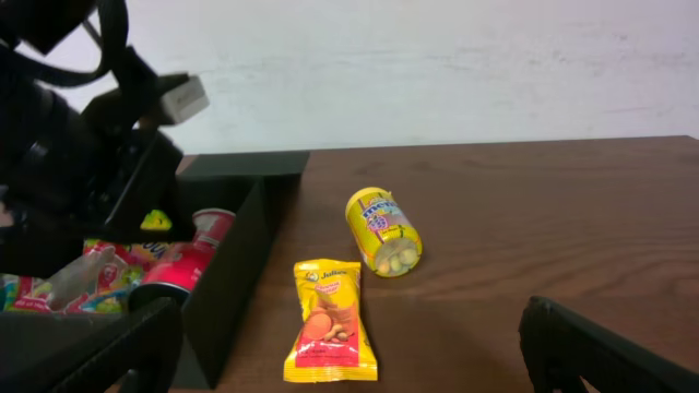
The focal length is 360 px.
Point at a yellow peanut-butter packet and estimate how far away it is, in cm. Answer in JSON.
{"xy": [331, 356], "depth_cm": 24.9}
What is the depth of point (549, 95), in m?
0.56
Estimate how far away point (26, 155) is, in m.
0.17
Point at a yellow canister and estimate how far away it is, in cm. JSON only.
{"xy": [387, 236], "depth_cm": 31.2}
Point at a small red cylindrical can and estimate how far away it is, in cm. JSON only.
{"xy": [170, 278], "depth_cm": 25.8}
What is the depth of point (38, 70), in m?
0.17
